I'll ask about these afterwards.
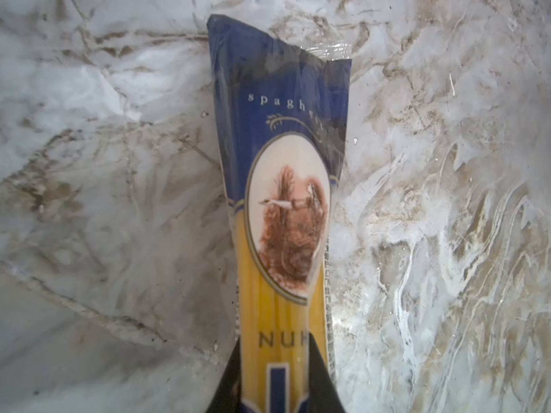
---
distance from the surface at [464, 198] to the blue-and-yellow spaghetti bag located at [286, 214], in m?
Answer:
approximately 0.195 meters
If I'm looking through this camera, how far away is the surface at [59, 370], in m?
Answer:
approximately 0.111 meters
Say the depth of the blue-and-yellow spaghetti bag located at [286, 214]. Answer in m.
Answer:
approximately 0.076 meters
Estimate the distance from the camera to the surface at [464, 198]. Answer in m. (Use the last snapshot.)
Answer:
approximately 0.193 meters
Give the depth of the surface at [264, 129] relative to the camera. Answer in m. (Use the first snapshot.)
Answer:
approximately 0.087 meters
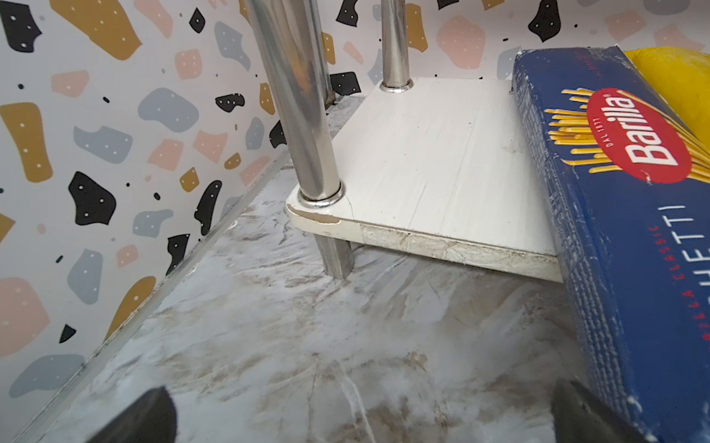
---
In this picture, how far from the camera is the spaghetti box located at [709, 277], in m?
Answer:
approximately 0.114 meters
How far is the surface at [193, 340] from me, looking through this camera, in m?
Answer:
approximately 0.256 meters
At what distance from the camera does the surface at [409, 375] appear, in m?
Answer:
approximately 0.217 meters
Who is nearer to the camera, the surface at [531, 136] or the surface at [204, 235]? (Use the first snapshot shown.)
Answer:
the surface at [204, 235]
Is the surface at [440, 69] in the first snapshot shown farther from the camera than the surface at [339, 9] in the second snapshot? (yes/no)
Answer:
no
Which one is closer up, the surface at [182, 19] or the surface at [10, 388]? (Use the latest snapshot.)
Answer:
the surface at [10, 388]
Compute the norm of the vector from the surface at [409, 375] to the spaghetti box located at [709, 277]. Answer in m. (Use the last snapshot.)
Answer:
approximately 0.145 meters
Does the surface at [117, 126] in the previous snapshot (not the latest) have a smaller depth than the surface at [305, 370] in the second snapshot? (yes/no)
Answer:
yes
